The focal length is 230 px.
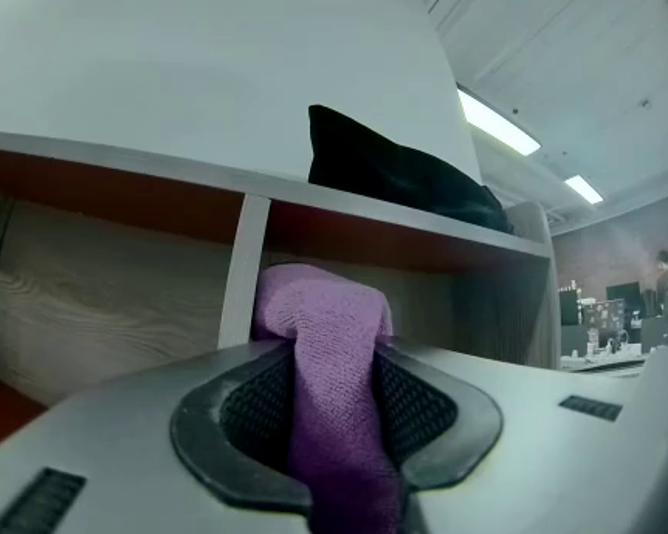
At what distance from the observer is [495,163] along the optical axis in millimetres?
2366

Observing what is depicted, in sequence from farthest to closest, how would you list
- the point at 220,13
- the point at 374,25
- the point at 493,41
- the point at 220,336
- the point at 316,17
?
the point at 493,41 > the point at 374,25 > the point at 316,17 > the point at 220,13 > the point at 220,336

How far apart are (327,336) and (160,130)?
28.4 centimetres

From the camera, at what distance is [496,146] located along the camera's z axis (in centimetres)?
206.0

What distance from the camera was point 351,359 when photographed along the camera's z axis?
0.300 ft

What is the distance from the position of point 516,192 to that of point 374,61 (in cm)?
386.2

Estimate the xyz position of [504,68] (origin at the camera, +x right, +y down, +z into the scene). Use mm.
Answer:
(1351, -1450, 1147)

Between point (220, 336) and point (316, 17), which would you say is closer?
point (220, 336)

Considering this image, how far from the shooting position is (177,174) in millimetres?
84

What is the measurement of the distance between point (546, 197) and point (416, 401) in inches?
181.57

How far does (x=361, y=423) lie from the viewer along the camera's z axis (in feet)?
0.31

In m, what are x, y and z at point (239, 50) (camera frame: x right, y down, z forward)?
(-0.144, -0.314, 0.238)

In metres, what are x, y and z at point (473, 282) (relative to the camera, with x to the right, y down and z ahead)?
(0.170, 0.024, 0.266)

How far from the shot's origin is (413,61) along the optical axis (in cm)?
36.4

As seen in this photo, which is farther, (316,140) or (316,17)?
(316,17)

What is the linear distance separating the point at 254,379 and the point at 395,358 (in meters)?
0.05

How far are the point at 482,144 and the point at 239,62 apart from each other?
2.76 meters

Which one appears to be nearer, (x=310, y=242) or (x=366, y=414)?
(x=366, y=414)

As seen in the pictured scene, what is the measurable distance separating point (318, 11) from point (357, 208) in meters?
0.52

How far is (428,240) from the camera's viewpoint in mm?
143

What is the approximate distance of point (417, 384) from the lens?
7.1 cm

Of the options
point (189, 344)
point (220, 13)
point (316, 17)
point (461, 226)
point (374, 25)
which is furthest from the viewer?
point (374, 25)

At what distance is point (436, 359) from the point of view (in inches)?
3.08
